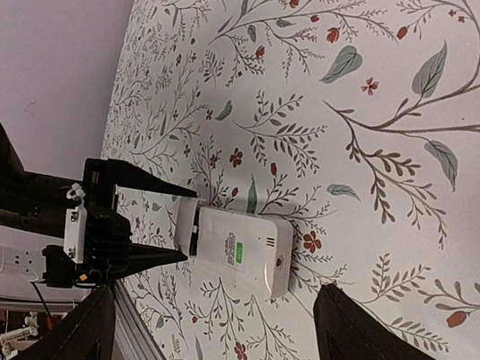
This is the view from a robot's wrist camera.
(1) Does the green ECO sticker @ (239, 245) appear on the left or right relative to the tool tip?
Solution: right
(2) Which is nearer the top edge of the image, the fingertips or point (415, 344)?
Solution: the fingertips
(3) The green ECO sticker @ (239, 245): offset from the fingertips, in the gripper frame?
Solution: 0.8 inches to the right / 2.6 inches down / 4.0 inches forward
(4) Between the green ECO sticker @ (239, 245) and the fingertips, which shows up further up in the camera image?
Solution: the green ECO sticker @ (239, 245)
